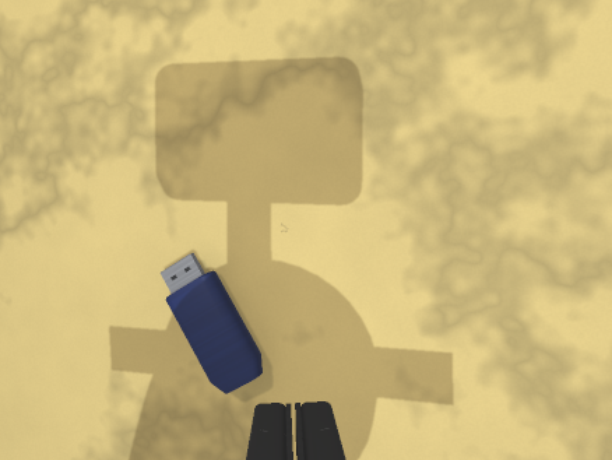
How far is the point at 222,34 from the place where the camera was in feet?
0.53

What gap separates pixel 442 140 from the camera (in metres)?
0.15

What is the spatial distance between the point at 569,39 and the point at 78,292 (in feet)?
0.63

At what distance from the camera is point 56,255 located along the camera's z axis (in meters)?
0.18

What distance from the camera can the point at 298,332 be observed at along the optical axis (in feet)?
0.53

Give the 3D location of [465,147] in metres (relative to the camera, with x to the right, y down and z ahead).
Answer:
(0.050, -0.026, 0.146)

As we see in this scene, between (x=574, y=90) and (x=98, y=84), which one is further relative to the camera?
(x=98, y=84)

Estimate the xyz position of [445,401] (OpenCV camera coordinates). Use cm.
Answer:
(4.5, 5.6, 15.1)

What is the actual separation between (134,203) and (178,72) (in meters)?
0.05

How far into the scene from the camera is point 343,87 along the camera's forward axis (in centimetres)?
15.4

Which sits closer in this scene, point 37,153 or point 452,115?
point 452,115

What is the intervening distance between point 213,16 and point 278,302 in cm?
10.4

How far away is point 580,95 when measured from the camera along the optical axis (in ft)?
0.46

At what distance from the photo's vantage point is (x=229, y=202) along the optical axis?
16.4 centimetres

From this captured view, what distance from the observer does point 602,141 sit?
0.14m

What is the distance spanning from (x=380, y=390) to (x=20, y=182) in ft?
0.53
